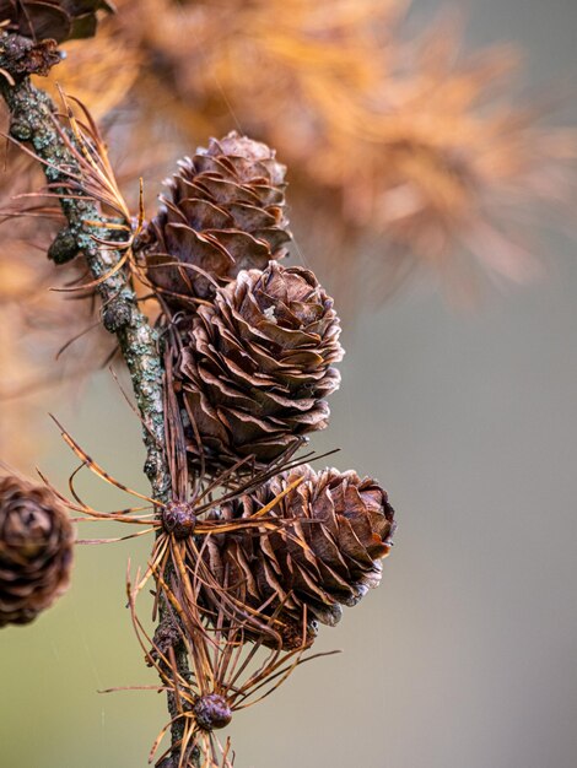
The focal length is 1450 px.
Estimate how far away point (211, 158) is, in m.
0.238
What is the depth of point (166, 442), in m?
0.220
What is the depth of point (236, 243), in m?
0.233
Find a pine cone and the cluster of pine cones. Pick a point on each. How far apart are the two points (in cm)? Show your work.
Pine cone: at (259, 364), depth ≈ 22.1 cm
Cluster of pine cones: at (259, 390), depth ≈ 22.1 cm
Offset across the image ≈ 0.4 cm
Depth offset = 22.1 − 22.1 = 0.0 cm
Distance = √(offset across the image² + depth offset²) = √(0.4² + 0.0²) = 0.4 cm
